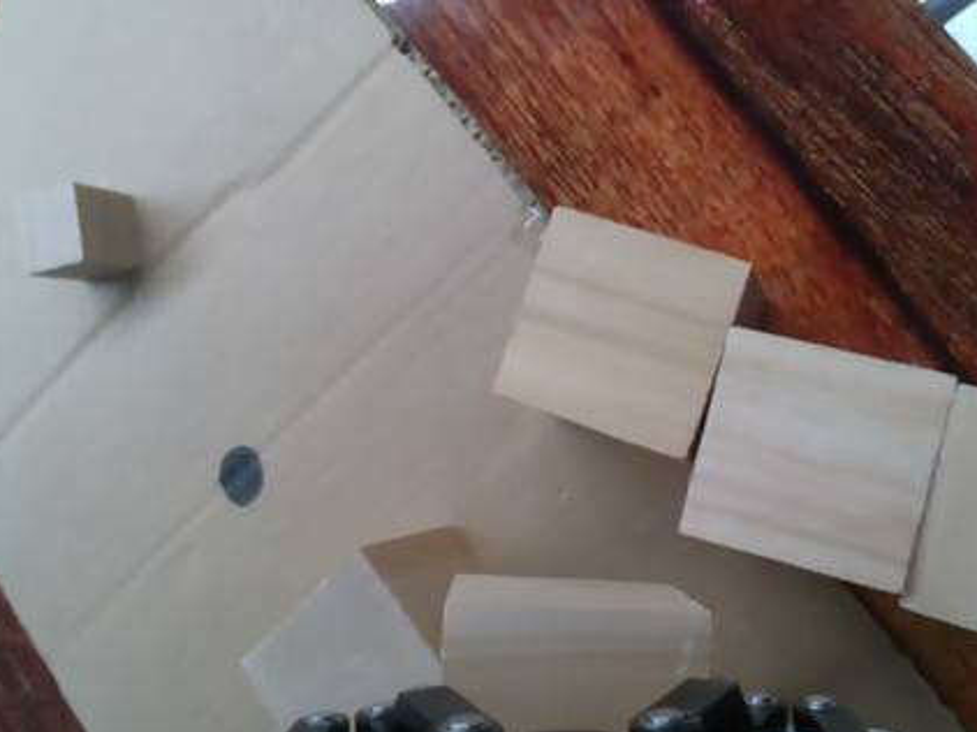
The span of the small block located at <811, 482> from edge to edge is 60 mm.
The distance of the tiny wooden cube located at <79, 218> from the small block located at <811, 482> is about 289 mm.
Of the small block located at <811, 482> and the tiny wooden cube located at <79, 218>, the one farther from the camera is the tiny wooden cube.
